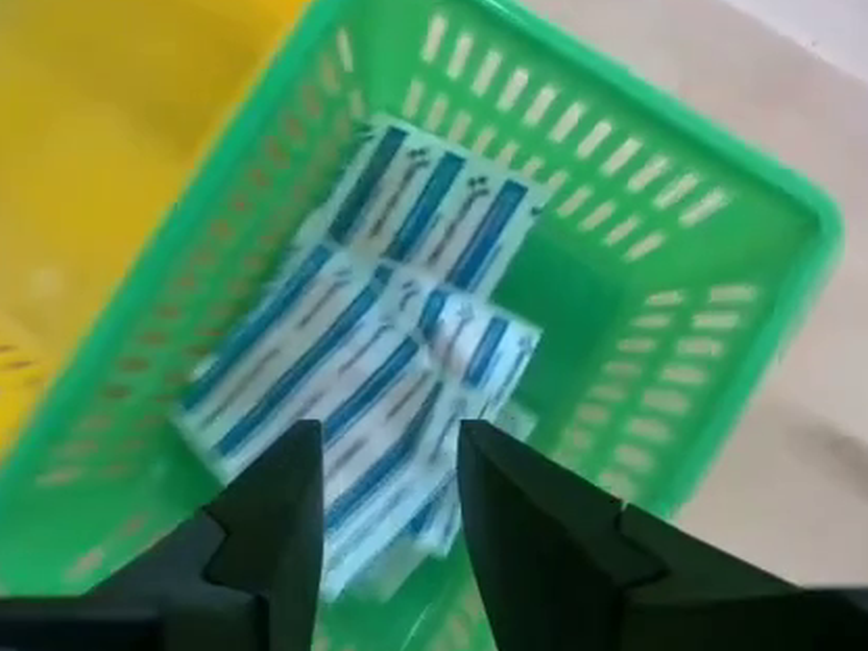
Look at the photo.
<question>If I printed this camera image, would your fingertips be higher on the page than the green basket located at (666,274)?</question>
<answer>No.</answer>
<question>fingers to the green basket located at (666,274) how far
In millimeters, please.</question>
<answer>I estimate 103 millimeters.</answer>
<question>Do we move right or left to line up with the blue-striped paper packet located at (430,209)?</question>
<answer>right</answer>
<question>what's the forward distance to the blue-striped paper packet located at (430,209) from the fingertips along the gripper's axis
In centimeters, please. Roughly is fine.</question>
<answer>Estimated 8 centimeters.</answer>
